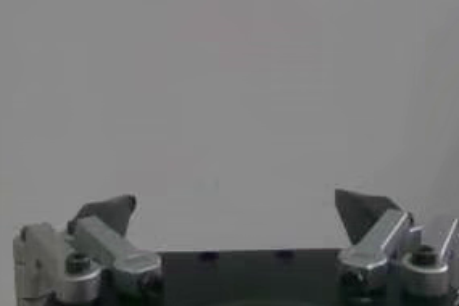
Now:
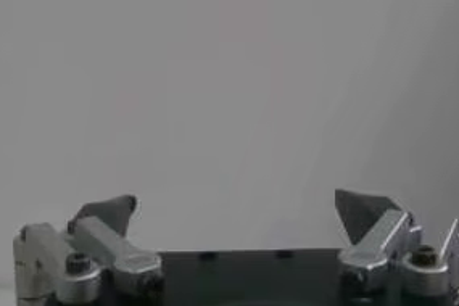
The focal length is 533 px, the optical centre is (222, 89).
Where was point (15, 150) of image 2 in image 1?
[46, 208]
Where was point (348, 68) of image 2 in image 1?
[396, 124]
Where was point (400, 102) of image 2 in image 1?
[452, 161]
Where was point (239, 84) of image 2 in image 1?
[280, 141]
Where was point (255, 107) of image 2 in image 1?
[297, 165]
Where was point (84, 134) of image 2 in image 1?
[118, 192]
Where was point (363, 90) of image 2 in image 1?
[412, 148]
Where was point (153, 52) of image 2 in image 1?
[191, 106]
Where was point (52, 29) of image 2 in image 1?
[88, 82]
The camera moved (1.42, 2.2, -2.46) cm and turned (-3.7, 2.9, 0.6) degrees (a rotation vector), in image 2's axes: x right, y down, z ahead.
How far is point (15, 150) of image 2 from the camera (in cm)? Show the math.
Same point in image 1: (46, 208)
Lens distortion: small
Corrected for the turn = (46, 208) rotated by (3.7, -2.9, -0.6) degrees = (19, 176)
Disparity in y = 176 - 150 = 26 px
Pixels from centre = 176 - 89 = 87 px
Depth = (focal length * move down - pixels from centre * move ahead) / disparity = (533 * 2.2 - 87 * (-2.46)) / 26 = (1172.6 - (-214.02)) / 26 = 1386.62 / 26 = 53.3 cm
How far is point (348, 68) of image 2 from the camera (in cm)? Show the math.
Same point in image 1: (396, 124)
Lens distortion: small
Corrected for the turn = (396, 124) rotated by (3.7, -2.9, -0.6) degrees = (366, 88)
Disparity in y = 88 - 68 = 20 px
Pixels from centre = 88 - 89 = -1 px
Depth = (focal length * move down - pixels from centre * move ahead) / disparity = (533 * 2.2 - (-1) * (-2.46)) / 20 = (1172.6 - 2.46) / 20 = 1170.14 / 20 = 58.5 cm
